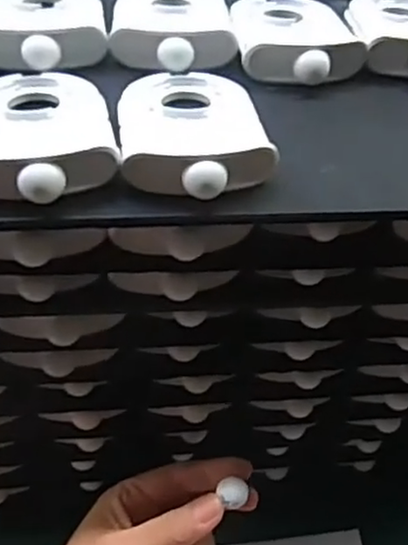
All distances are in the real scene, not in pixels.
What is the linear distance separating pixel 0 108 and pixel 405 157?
0.554 feet

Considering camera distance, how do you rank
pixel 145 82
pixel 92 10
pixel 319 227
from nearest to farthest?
pixel 319 227, pixel 145 82, pixel 92 10

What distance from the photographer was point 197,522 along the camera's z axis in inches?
12.51

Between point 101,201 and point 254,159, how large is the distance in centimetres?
6.0

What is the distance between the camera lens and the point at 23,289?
281 mm

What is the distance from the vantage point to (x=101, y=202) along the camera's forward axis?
0.255 meters

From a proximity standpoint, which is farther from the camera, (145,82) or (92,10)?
(92,10)

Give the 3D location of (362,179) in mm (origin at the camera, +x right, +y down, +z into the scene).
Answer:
(64, -37, 268)

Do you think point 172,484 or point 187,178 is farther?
point 172,484

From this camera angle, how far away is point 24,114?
27.7 cm

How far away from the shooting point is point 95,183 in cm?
25.5

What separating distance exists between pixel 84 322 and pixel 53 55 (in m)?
0.118

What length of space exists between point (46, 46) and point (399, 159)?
0.162 metres

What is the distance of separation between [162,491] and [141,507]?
0.014 metres

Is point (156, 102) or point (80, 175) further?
point (156, 102)

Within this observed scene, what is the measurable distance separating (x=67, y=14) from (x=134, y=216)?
0.133 metres

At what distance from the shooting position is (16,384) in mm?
390

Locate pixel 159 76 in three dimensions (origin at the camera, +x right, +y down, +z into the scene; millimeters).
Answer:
(-19, -86, 306)

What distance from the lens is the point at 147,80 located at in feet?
0.997

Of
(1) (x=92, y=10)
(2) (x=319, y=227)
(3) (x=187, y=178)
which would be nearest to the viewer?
(3) (x=187, y=178)

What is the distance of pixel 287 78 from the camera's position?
0.312 metres

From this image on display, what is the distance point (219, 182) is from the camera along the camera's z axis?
24.7 centimetres

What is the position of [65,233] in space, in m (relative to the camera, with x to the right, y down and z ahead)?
(-0.054, -0.015, 0.264)
